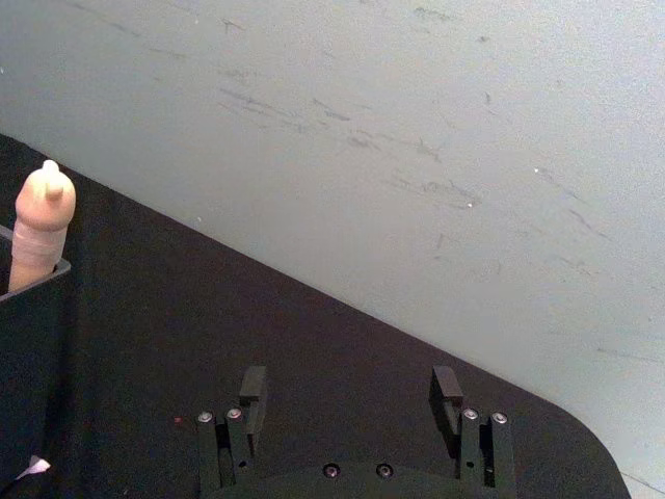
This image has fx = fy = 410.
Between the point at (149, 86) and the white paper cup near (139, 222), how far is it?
No white paper cup in view, so I can't say.
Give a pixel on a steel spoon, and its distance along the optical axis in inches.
No steel spoon in view, so I can't say.
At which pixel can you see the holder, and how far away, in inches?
(31, 344), 6.3 inches
